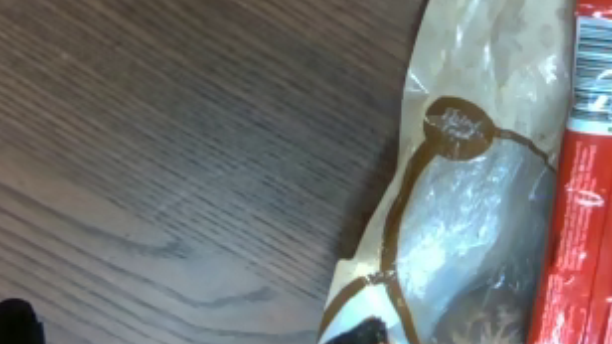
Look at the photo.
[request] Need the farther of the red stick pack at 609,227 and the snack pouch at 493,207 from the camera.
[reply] The snack pouch, I'd say.
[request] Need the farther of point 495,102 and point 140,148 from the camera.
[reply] Point 140,148, I'd say.
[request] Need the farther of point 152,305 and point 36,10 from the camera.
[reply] Point 152,305, I'd say.
